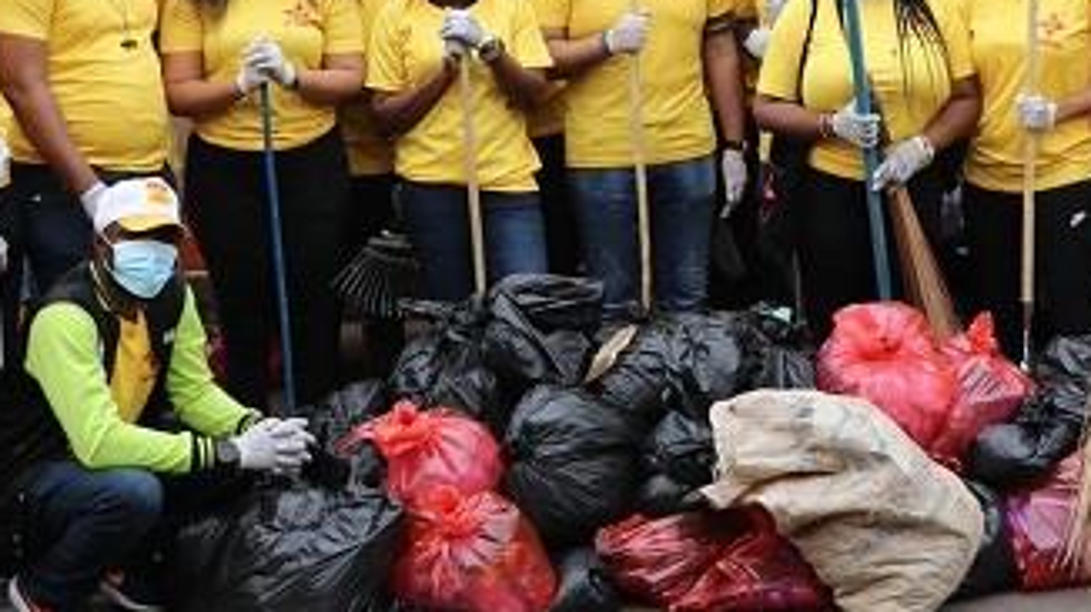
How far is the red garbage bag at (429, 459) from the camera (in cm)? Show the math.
Edges: (355, 439), (496, 439)
Physical size ≈ 35.3 cm
Apparent size = 496 − 355 = 141 px
Focal length ≈ 2130 px
Depth = focal length × physical size ÷ apparent size = 2130 × 35.3 ÷ 141 = 533.3 cm
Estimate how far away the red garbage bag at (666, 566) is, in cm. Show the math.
Edges: (594, 538), (734, 538)
Physical size ≈ 34.9 cm
Apparent size = 734 − 594 = 140 px
Depth = focal length × physical size ÷ apparent size = 2130 × 34.9 ÷ 140 = 531.0 cm
